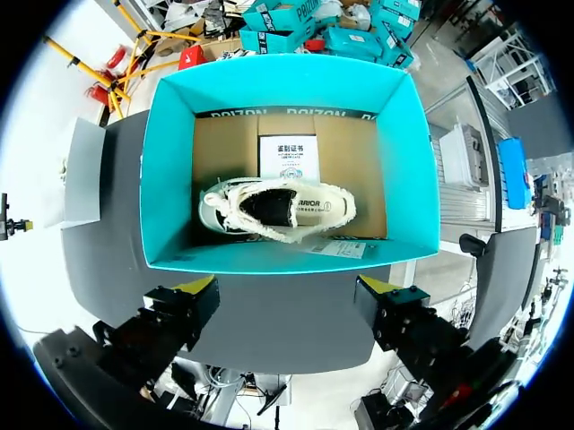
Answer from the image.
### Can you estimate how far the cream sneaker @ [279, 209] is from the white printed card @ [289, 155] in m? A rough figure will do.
0.13

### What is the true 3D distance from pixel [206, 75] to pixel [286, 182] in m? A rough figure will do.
0.22

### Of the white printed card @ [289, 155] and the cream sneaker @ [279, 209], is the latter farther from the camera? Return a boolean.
false

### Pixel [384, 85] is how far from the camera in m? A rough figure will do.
0.24

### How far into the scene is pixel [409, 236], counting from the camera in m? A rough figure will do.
0.27

